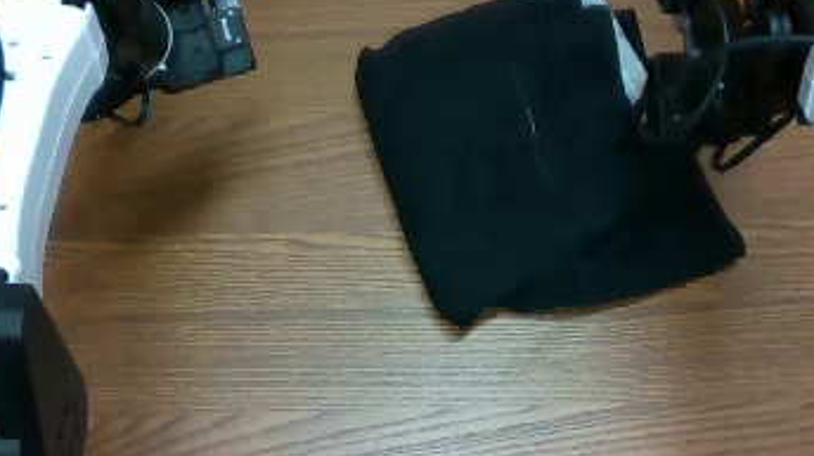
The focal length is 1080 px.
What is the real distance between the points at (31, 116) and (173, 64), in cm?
24.5
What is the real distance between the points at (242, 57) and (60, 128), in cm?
24.6
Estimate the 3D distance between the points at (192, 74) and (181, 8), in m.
0.047
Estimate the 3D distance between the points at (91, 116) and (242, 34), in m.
0.129
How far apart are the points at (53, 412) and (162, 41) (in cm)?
31.0
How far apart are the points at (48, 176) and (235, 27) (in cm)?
27.8
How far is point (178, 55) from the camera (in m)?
0.763
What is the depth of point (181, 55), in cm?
76.3
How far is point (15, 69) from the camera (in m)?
0.542
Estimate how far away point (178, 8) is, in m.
0.764
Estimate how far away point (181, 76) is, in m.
0.763
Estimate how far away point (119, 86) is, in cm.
76.8
